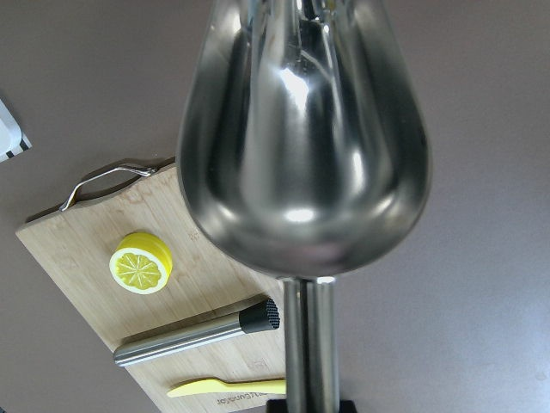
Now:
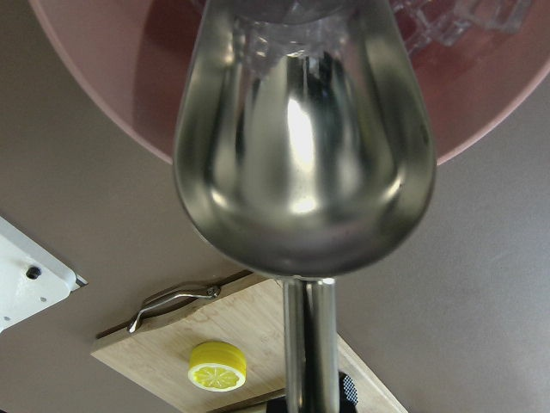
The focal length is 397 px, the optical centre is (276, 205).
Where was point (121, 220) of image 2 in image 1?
[78, 71]
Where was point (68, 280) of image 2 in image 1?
[13, 135]
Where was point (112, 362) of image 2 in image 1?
[35, 248]
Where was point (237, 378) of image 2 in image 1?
[160, 275]
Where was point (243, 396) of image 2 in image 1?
[163, 317]
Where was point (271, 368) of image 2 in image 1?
[197, 280]
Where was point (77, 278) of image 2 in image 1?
[22, 139]
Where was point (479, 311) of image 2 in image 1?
[405, 238]
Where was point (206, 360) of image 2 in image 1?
[132, 244]
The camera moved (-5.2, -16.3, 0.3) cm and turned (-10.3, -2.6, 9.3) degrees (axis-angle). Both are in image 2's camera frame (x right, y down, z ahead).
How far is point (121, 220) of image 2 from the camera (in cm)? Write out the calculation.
In image 1: (78, 71)
Lens distortion: small
With the camera's turn undone = (78, 71) rotated by (10.3, 2.6, -9.3) degrees = (61, 26)
Shift in y = 26 - 220 = -194 px
Pixels from centre = 26 - 205 = -179 px
Depth = (focal length * move down - pixels from centre * move ahead) / shift = (397 * (-16.3) - (-179) * 0.3) / (-194) = (-6471.1 - (-53.7)) / (-194) = -6417.4 / (-194) = 33.1 cm
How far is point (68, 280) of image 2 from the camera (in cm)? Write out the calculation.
In image 1: (13, 135)
Lens distortion: small
With the camera's turn undone = (13, 135) rotated by (10.3, 2.6, -9.3) degrees = (15, 105)
Shift in y = 105 - 280 = -175 px
Pixels from centre = 105 - 205 = -100 px
Depth = (focal length * move down - pixels from centre * move ahead) / shift = (397 * (-16.3) - (-100) * 0.3) / (-175) = (-6471.1 - (-30)) / (-175) = -6441.1 / (-175) = 36.8 cm
